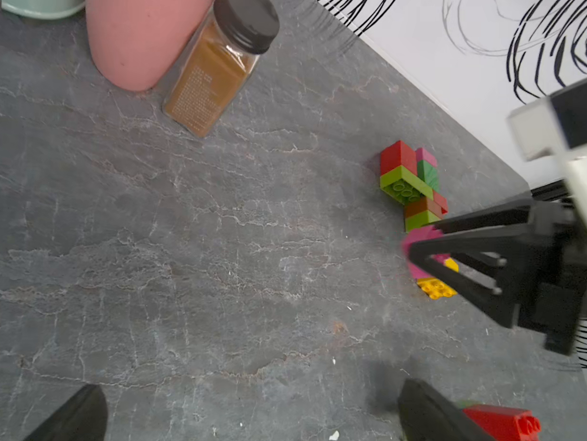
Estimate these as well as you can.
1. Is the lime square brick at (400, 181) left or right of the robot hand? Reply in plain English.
The lime square brick at (400, 181) lies to the gripper's right.
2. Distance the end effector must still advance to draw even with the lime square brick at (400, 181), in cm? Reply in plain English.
The lime square brick at (400, 181) lies ahead of the gripper tips, along the gripper axis, by 31.6 centimeters.
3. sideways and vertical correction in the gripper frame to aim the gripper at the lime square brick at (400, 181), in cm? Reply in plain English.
The alignment correction needed for the lime square brick at (400, 181) in the end effector's frame is 18.9 centimeters right and 5.7 centimeters down.
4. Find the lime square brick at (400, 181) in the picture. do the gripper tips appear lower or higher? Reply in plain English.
In the picture, the gripper tips appear lower than the lime square brick at (400, 181).
